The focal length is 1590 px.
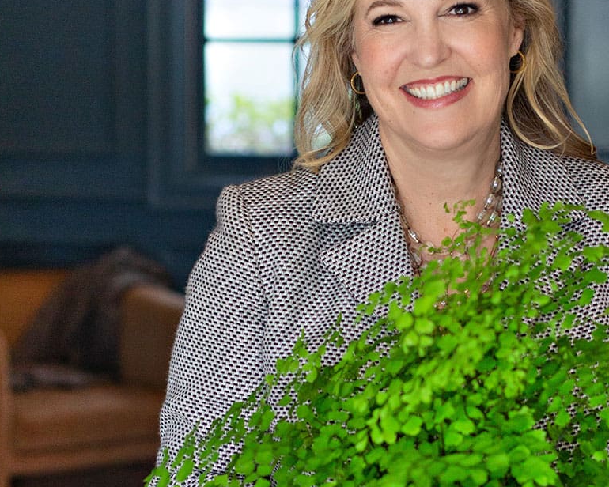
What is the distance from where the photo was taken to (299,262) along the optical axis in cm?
160

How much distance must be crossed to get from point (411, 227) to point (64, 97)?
3961 millimetres

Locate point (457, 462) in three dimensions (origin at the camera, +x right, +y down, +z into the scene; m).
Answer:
(0.10, 0.14, 1.02)

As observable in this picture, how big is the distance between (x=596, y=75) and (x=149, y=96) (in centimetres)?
151

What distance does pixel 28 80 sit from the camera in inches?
218

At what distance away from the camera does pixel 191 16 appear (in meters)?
5.47

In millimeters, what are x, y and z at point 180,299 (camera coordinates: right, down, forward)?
(-378, 171, 4892)

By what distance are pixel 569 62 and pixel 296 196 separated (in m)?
3.66

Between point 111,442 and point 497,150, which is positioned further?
point 111,442

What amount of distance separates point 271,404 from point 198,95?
14.1ft

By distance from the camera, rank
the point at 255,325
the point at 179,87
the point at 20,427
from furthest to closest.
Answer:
the point at 179,87 → the point at 20,427 → the point at 255,325

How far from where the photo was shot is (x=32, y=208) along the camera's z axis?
5563mm

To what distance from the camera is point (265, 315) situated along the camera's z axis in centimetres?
158

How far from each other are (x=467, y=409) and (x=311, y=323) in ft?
1.73

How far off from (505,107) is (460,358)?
0.80 m

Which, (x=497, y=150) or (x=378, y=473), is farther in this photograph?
(x=497, y=150)

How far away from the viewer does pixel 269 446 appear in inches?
44.2

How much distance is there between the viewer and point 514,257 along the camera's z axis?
43.9 inches

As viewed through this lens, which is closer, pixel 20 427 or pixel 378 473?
pixel 378 473

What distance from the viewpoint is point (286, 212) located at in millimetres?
1643

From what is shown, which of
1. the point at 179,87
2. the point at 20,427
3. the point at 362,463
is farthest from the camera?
the point at 179,87

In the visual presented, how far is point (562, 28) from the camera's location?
513cm

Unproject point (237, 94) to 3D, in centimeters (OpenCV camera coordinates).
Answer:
(-23, -52, 560)
